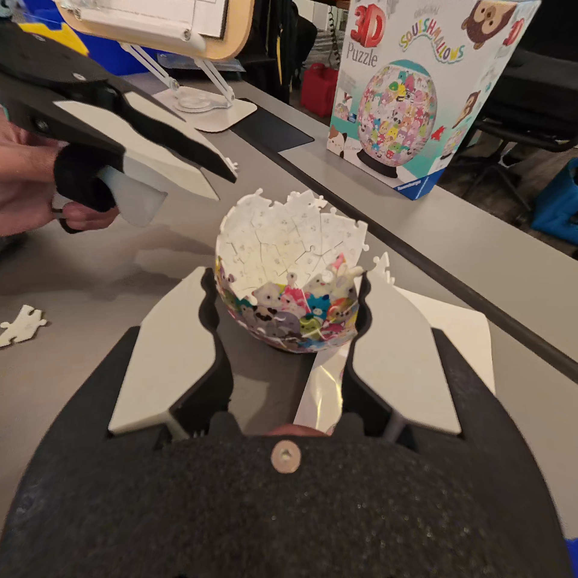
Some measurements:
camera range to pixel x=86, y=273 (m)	0.251
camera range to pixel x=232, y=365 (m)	0.204
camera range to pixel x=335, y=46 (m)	2.580
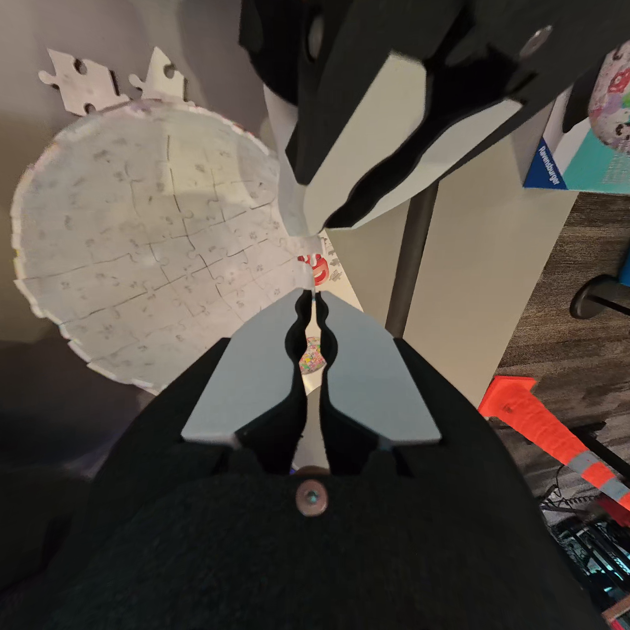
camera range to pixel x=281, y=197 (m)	0.109
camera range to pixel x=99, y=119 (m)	0.087
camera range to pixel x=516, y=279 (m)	0.289
